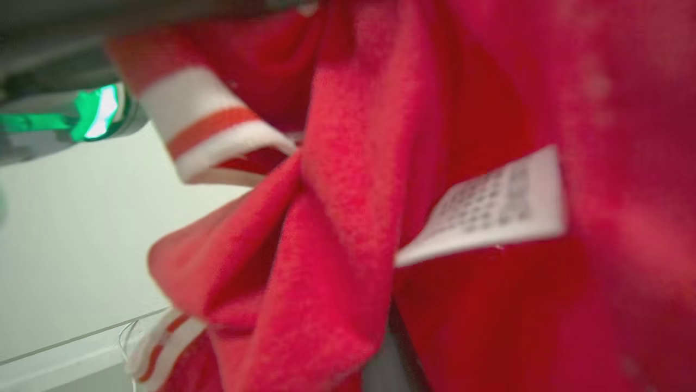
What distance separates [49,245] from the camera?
41.5cm

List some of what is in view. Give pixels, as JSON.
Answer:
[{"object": "white care label", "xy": [489, 206]}]
